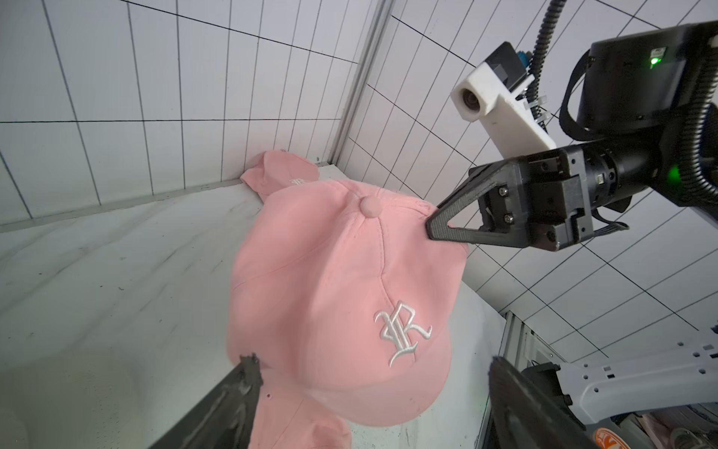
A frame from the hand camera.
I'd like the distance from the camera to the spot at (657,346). It's roughly 54.0 centimeters from the lens.
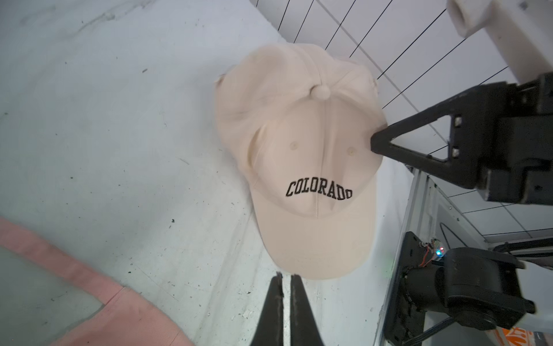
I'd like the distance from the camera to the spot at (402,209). It's roughly 43.5 centimeters from the lens.
